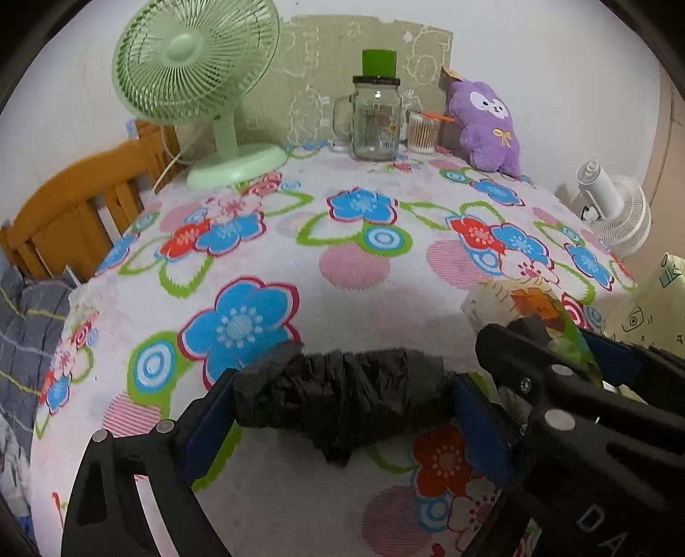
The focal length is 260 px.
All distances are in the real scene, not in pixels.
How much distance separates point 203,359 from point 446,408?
0.137m

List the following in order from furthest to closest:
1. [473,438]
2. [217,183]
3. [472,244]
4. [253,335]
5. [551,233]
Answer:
[217,183], [551,233], [472,244], [253,335], [473,438]

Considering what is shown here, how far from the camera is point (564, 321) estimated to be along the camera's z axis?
0.298 feet

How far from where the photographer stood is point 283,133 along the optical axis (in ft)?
1.421

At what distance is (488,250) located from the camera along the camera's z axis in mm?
214

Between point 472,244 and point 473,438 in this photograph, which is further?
point 472,244

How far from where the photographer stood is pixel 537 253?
218mm

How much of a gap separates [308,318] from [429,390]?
9.0 centimetres

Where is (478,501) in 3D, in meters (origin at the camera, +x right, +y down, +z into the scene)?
(0.064, 0.097, 0.086)

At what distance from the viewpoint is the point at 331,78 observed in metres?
0.361

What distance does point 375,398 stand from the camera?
9.9 centimetres

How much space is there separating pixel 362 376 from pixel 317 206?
0.206 meters

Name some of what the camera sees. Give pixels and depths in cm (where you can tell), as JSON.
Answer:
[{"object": "wooden chair", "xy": [73, 214]}, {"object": "flowered tablecloth", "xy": [351, 266], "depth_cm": 19.7}]

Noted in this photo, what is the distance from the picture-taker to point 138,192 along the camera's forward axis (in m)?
0.431

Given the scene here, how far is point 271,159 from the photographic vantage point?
35.2cm

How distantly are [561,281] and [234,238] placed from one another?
314mm

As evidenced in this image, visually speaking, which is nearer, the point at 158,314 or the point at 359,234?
the point at 158,314

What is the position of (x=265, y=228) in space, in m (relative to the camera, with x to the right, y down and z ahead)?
(-0.076, -0.068, 0.236)
